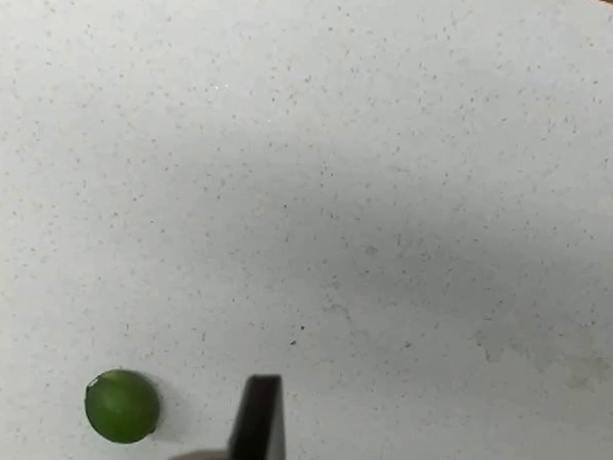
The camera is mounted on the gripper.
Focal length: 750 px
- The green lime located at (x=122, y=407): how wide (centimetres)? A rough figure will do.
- Approx. 6cm.
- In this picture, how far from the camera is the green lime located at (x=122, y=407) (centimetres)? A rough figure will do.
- Approx. 63cm.
